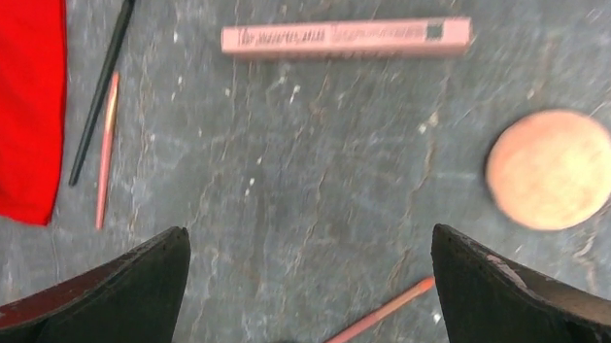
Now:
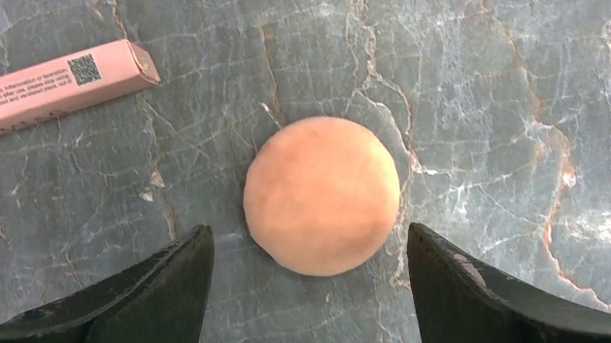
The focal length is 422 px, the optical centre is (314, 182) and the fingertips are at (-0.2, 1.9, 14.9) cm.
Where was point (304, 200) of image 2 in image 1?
[539, 164]
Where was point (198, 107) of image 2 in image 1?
[483, 79]
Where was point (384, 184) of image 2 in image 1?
[604, 176]
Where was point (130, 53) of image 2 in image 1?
[467, 30]
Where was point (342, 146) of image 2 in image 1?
[581, 137]
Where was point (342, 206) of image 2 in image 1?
[566, 179]
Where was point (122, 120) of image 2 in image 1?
[428, 72]
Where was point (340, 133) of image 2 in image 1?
[582, 128]
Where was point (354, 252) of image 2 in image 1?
[558, 217]
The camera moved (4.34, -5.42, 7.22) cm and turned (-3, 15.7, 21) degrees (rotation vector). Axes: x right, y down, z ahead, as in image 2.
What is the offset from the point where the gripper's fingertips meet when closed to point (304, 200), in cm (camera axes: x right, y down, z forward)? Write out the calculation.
In image 1: (539, 164)
Lens distortion: small
Without the rotation = (539, 164) rotated by (3, -15.7, -21) degrees = (387, 92)
Disparity in y = 92 − 200 = -108 px
Pixels from centre = 92 − 182 = -90 px
Depth = (focal length × move down − pixels from centre × move ahead) ÷ disparity = (422 × (-5.42) − (-90) × 7.22) ÷ (-108) = (-2287.24 − (-649.8)) ÷ (-108) = -1637.44 ÷ (-108) = 15.2 cm
Right of the camera = (x − centre x) × depth ÷ focal length = (304 − 314) × 15.2 ÷ 422 = -0.4 cm
Down from the camera = (y − centre y) × depth ÷ focal length = (200 − 182) × 15.2 ÷ 422 = 0.6 cm
From the fingertips = (right, down, depth) − fingertips = (-0.4, 0.6, 15.2) − (-0.2, 1.9, 14.9) = (-0.2, -1.3, 0.3) cm
Would closing now pinch that exact spot? maybe
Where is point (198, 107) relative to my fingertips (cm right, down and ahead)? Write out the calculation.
In image 1: (483, 79)
Lens distortion: small
Without the rotation = (483, 79) rotated by (3, -15.7, -21) degrees = (314, 30)
Disparity in x = 314 − 198 = 116 px
Pixels from centre = 314 − 314 = 0 px
Depth = (focal length × move right − pixels from centre × move ahead) ÷ disparity = (422 × 4.34 − 0 × 7.22) ÷ 116 = (1831.48 − 0) ÷ 116 = 1831.48 ÷ 116 = 15.8 cm
Right of the camera = (x − centre x) × depth ÷ focal length = (198 − 314) × 15.8 ÷ 422 = -4.3 cm
Down from the camera = (y − centre y) × depth ÷ focal length = (107 − 182) × 15.8 ÷ 422 = -2.8 cm
From the fingertips = (right, down, depth) − fingertips = (-4.3, -2.8, 15.8) − (-0.2, 1.9, 14.9) = (-4.1, -4.7, 0.9) cm
Would closing now pinch that exact spot? no
